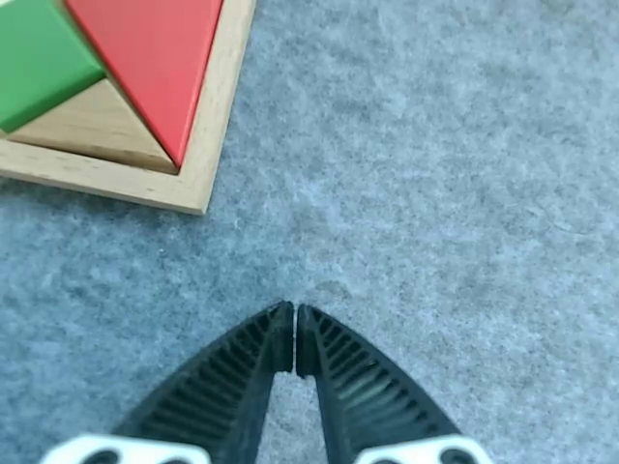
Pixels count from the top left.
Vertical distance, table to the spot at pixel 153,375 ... 0.0 centimetres
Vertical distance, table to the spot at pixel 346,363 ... 4.2 centimetres
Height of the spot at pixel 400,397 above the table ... 5.3 centimetres
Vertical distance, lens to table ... 14.2 centimetres
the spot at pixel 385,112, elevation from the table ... 0.0 centimetres
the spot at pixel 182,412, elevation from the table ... 5.0 centimetres
